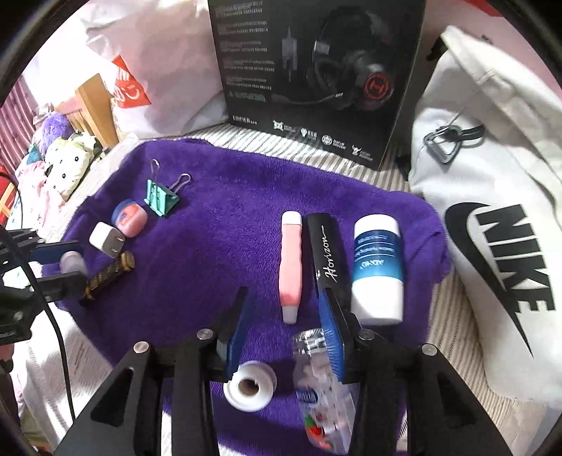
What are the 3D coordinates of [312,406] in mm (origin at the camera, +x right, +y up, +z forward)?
(15, -93, 92)

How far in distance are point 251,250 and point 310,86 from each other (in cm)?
16.8

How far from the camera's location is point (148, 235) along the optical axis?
0.18 meters

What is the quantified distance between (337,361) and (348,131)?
0.681 ft

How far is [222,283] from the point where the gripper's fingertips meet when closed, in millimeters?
58

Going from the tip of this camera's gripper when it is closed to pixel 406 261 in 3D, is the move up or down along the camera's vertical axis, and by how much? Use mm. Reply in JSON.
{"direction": "up", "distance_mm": 19}

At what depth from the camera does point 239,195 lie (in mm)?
198

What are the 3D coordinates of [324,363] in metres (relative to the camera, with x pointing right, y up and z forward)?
(0.021, -0.067, 0.101)

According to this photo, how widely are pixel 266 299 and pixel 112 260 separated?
165 mm

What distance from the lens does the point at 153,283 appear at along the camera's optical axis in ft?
0.52

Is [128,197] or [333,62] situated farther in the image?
[128,197]

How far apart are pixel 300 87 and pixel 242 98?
81 millimetres

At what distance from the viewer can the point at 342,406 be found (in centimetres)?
8.6

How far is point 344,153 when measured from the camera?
225 mm

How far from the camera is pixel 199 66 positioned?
0.18 meters

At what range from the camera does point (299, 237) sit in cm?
16.3

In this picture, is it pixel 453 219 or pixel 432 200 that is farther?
pixel 432 200

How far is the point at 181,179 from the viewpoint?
0.694 feet

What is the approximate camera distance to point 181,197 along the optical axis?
0.20 m

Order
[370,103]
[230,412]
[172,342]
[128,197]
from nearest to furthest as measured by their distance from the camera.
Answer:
[230,412] → [172,342] → [370,103] → [128,197]

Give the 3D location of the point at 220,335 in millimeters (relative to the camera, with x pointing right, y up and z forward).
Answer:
(-26, -38, 76)

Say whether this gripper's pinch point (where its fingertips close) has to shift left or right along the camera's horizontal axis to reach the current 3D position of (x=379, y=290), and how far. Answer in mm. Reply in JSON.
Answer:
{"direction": "right", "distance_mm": 55}

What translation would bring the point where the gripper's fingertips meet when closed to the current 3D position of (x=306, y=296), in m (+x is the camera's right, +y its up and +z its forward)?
(0.014, -0.005, 0.023)

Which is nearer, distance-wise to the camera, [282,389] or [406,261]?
[282,389]

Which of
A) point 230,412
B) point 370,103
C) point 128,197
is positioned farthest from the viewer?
point 128,197

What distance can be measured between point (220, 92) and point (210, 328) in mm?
285

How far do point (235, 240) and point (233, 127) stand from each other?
185 mm
